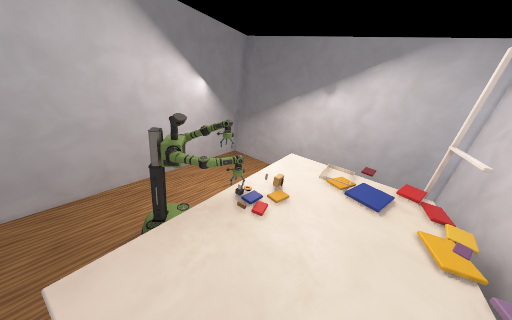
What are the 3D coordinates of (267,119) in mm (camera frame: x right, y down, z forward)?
(258, -907, 4057)

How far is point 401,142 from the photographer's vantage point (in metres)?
2.84

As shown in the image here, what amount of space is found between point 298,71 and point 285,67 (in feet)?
0.95

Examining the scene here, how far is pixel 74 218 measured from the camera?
206.5 centimetres

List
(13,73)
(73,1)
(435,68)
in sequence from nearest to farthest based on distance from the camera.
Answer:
(13,73) < (73,1) < (435,68)

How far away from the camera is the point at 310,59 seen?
327.1cm

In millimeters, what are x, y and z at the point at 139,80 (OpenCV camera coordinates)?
(-1585, -1082, 2466)

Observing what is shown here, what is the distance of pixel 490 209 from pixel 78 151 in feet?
14.50

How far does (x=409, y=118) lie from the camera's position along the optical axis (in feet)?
8.92

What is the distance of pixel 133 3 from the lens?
7.055 feet

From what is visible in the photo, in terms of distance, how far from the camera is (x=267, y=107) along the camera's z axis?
3.98 meters

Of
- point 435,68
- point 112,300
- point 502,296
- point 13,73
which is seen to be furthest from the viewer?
point 435,68

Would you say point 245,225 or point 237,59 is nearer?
point 245,225

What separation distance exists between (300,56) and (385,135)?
6.644 feet

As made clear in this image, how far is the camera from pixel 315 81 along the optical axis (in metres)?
3.31

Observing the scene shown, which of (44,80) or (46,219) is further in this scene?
(46,219)

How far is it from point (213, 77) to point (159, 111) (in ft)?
4.10

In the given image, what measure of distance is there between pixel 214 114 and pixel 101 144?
199.1 cm

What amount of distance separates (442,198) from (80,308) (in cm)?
390.4

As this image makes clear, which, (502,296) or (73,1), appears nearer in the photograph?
(502,296)

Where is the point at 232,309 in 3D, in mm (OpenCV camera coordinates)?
(-105, 668, 809)

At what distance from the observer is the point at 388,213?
5.616ft

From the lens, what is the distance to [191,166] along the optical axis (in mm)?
3634
